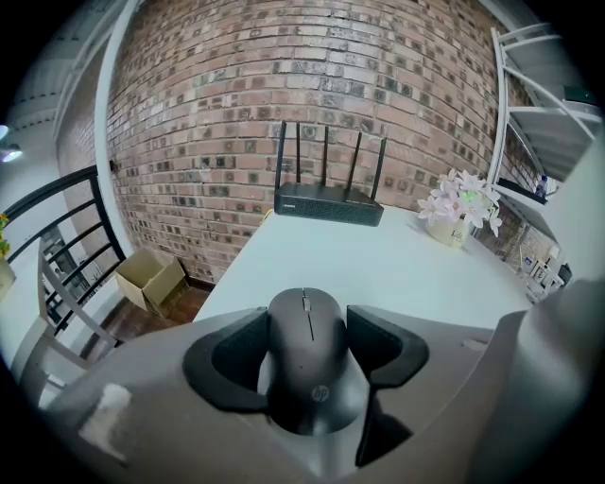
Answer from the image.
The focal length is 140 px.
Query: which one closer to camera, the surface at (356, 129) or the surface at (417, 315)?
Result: surface at (417, 315)
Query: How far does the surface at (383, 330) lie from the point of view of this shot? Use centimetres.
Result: 5.4
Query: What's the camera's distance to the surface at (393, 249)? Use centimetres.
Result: 24.3
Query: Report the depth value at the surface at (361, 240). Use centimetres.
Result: 25.5
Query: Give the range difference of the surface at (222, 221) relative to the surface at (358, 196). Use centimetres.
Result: 26.7
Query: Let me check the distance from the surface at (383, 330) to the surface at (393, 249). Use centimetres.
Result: 23.0
